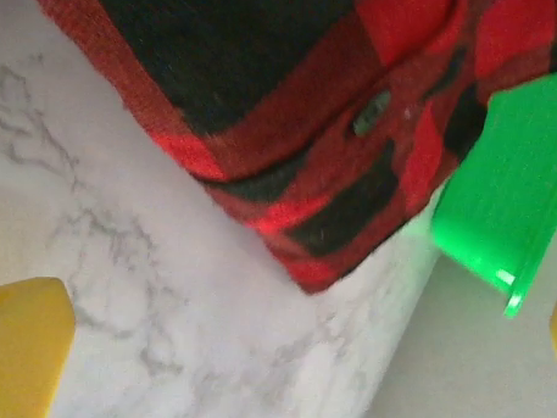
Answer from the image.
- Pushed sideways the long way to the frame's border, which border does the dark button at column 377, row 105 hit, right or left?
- left
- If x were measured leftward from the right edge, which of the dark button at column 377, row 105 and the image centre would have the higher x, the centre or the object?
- the centre
